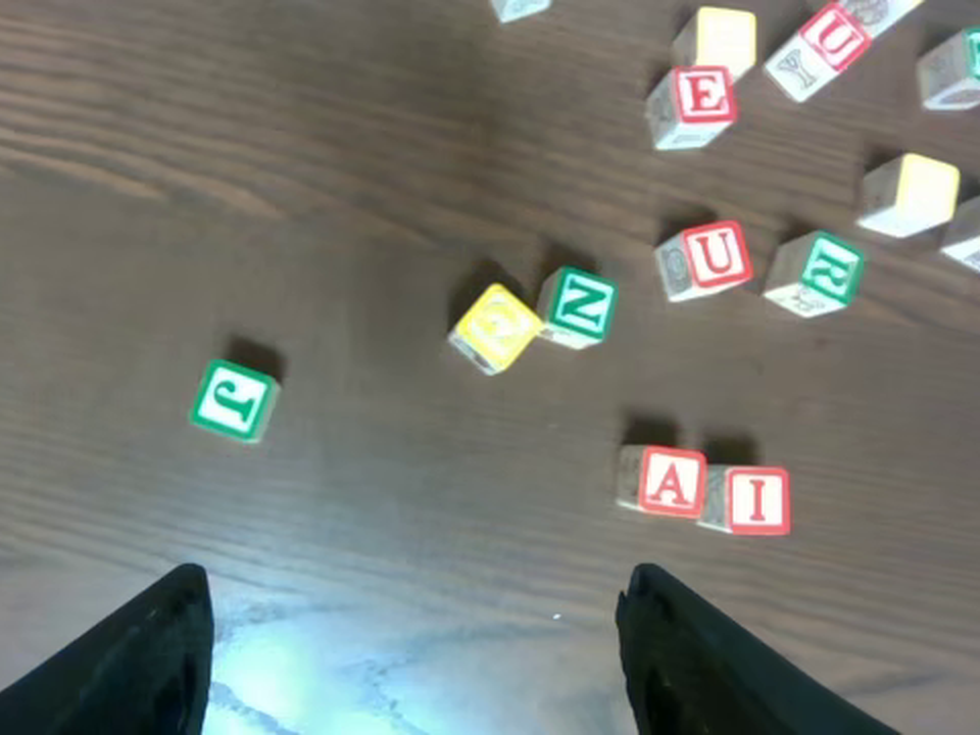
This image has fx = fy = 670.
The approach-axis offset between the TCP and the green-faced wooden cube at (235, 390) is 7in.
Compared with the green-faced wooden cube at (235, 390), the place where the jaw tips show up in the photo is lower.
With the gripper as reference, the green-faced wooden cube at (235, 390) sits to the left.
